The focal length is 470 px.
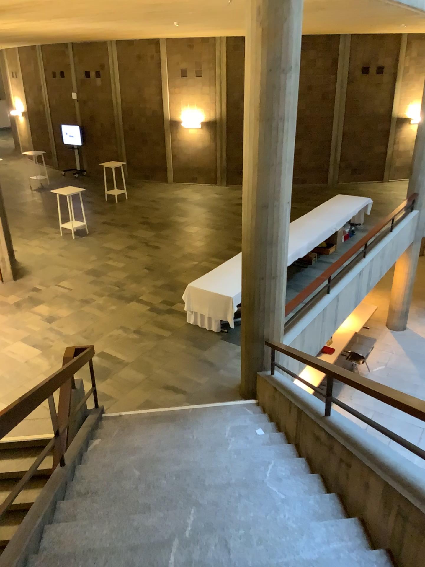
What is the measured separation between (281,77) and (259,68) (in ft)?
0.75

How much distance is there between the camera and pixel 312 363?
11.2 ft

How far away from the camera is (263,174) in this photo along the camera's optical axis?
4793 mm

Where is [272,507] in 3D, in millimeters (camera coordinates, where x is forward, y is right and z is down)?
(3092, 398, 1506)

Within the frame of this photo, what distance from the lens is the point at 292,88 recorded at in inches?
182

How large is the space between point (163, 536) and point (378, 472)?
129 centimetres

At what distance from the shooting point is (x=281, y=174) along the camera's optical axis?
4746 millimetres

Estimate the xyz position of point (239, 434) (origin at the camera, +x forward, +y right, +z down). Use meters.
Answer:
(4.59, 0.27, 1.52)

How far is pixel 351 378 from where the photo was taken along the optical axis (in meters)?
2.88

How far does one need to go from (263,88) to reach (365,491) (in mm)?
3552

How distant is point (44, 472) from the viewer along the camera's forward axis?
347 centimetres

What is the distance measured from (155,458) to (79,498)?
2.81 feet

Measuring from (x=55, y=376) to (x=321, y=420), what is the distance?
1962 millimetres

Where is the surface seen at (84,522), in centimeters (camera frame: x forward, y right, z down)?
(296, -80, 154)

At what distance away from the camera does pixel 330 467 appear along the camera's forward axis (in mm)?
3297

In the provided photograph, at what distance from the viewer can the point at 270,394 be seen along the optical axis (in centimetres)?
484

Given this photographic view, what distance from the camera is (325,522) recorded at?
2.84 m
